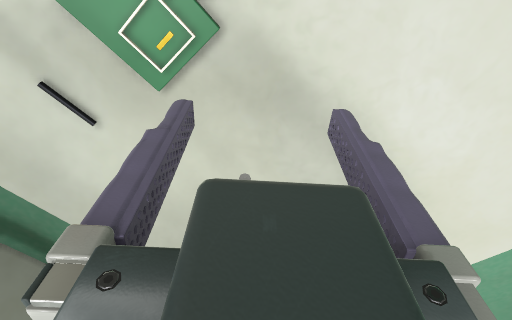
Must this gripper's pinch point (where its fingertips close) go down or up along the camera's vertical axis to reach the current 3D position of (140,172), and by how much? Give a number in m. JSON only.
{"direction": "down", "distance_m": 0.030}

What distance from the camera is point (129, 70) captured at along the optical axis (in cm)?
40.6

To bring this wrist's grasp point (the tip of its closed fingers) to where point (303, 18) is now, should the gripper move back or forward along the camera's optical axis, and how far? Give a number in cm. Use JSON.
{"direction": "forward", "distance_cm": 19.9}

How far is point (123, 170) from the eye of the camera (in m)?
0.103

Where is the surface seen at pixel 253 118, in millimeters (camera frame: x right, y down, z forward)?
(-4, -67, 449)

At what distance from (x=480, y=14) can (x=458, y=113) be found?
0.143m

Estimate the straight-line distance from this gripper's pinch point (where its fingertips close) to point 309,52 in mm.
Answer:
265

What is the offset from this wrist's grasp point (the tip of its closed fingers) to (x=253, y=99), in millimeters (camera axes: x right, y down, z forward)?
(-8, -68, 264)

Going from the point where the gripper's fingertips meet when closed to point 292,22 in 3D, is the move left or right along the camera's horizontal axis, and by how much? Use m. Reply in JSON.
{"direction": "right", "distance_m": 0.044}

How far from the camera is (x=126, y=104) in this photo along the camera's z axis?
0.436 meters

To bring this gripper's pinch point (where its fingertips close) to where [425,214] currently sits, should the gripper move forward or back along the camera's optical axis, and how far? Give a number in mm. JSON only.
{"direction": "back", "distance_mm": 74}

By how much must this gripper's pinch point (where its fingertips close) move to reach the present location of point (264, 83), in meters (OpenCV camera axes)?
(0.009, -0.089, 0.249)

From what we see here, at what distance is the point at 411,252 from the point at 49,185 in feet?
2.071

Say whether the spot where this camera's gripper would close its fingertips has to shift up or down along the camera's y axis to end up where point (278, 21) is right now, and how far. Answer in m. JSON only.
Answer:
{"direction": "up", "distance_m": 0.157}

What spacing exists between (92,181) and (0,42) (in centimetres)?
25.1

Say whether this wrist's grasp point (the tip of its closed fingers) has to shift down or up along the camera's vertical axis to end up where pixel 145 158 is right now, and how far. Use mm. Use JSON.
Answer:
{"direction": "down", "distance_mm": 25}

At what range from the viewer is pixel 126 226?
8.2 cm

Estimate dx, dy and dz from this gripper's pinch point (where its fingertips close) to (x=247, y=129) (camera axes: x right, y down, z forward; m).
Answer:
(-0.018, -0.025, 0.294)

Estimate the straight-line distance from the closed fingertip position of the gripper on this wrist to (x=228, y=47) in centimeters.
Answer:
25.9

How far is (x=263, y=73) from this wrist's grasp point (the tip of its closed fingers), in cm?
26.1
